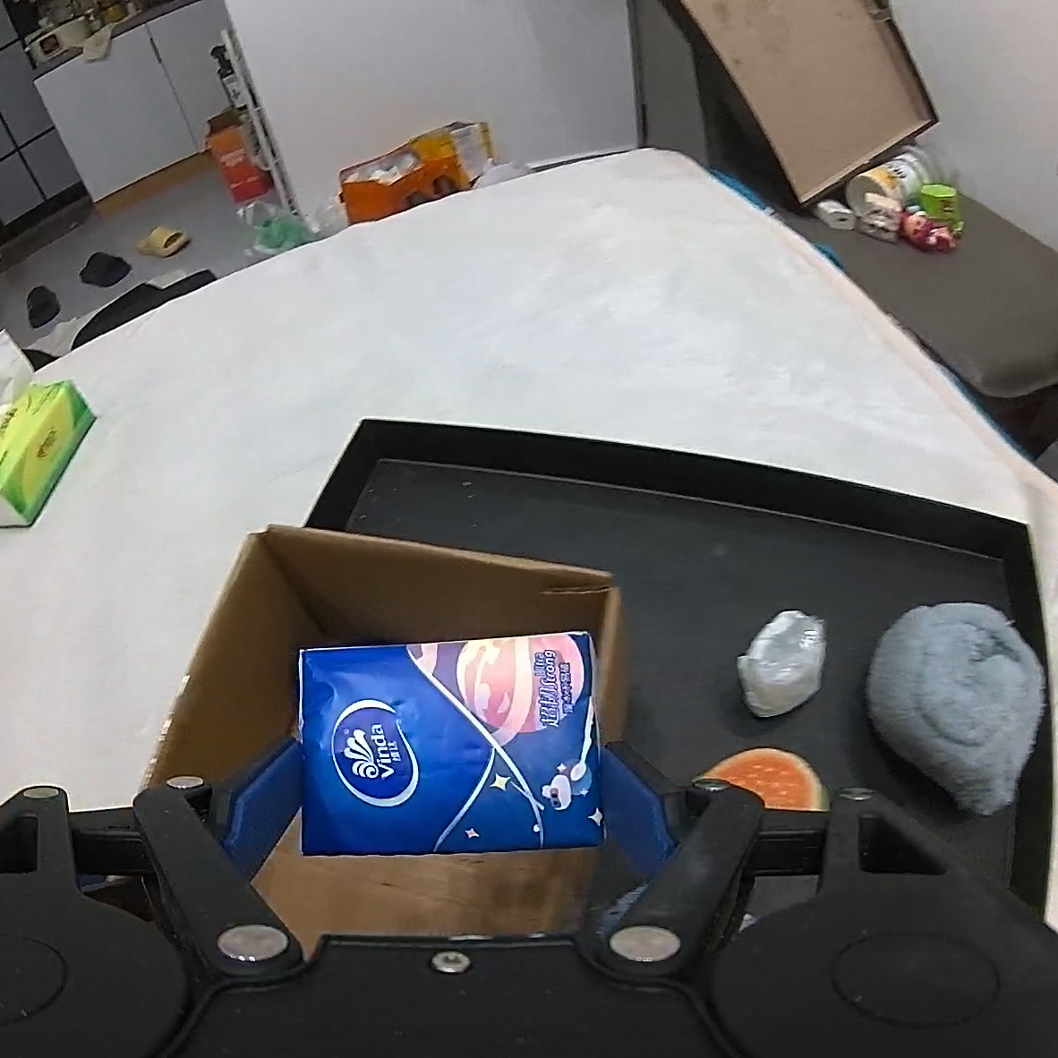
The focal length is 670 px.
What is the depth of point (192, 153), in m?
2.14
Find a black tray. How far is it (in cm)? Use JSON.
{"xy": [708, 547], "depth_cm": 35.1}
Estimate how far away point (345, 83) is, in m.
1.18
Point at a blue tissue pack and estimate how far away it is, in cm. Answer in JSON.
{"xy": [430, 745], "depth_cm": 13.2}
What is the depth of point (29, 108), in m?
2.01
